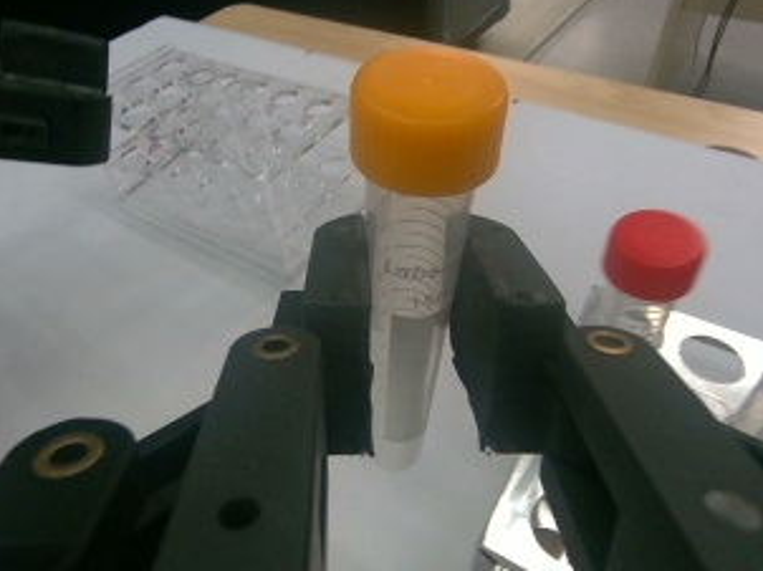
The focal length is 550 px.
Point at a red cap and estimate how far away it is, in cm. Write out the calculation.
Position in the image: (655, 248)
Opposite edges: (643, 299), (665, 213)
Apparent size = √((665 − 643)² + (299 − 213)²) = 89 px
Real size ≈ 2.1 cm
Distance from the camera = focal length × real size ÷ apparent size = 550 × 2.1 ÷ 89 = 13.0 cm
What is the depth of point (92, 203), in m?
0.37
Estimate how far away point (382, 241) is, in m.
0.09
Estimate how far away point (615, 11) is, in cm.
218.0
